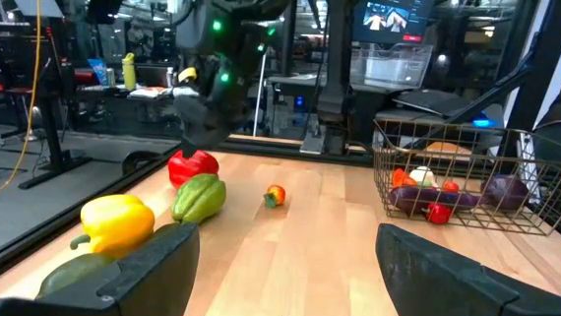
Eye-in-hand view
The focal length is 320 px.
the green avocado at (90, 262) horizontal offset from tool tip: 7.2 in to the left.
the pepper at (202, 193) L/R: Left.
TCP vertical move in camera frame for the green avocado at (90, 262): Down.
axial distance tip to the green avocado at (90, 262): 6.8 in.
gripper advance to level with the pepper at (202, 193): 13.2 in.
